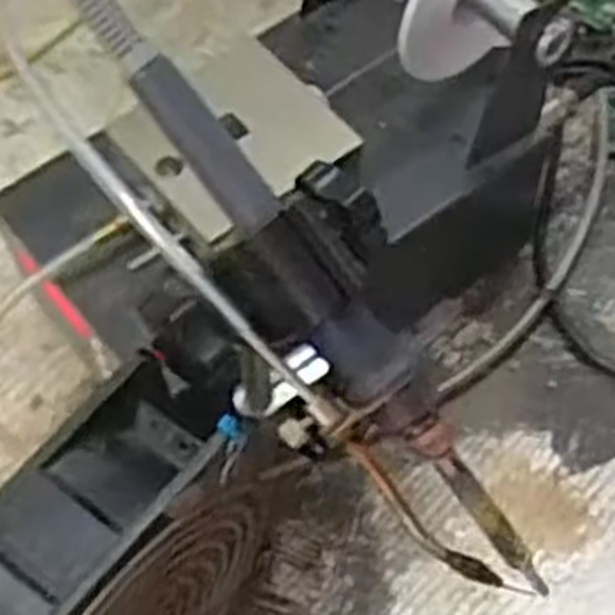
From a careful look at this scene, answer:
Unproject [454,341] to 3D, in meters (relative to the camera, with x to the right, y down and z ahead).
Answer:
(0.060, 0.015, 0.455)

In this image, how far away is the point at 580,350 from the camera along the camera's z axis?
44.8 centimetres

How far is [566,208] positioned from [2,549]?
11.59 inches

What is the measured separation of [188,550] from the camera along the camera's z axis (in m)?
0.326

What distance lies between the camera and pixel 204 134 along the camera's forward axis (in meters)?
0.295

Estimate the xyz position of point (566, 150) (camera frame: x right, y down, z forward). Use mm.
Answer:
(115, -68, 502)

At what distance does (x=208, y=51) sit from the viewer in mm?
545

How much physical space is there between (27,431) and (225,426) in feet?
0.539

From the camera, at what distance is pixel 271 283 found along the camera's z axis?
0.297 meters

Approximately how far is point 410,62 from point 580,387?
142mm

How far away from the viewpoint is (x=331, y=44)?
17.78 inches

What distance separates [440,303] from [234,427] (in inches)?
6.99

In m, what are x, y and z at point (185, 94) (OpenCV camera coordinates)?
(-0.031, -0.054, 0.293)

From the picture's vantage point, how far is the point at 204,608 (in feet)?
1.166

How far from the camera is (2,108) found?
1.736 ft

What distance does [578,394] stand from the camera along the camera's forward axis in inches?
17.26
